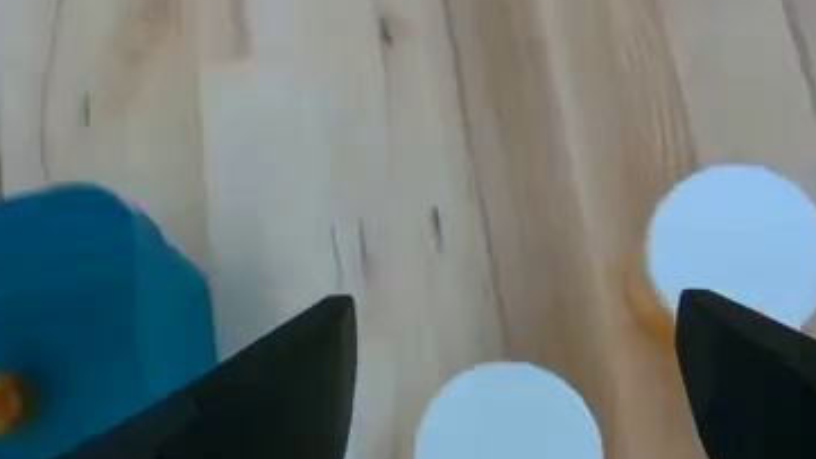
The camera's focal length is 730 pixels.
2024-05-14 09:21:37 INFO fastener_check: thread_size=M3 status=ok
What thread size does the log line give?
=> The log line gives a thread size of M3.
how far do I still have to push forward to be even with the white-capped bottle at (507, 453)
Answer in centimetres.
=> 4.8 centimetres.
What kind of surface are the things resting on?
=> A light wooden surface
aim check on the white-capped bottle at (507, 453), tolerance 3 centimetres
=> No.
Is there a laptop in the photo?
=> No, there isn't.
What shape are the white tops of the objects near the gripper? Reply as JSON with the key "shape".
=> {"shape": "round"}
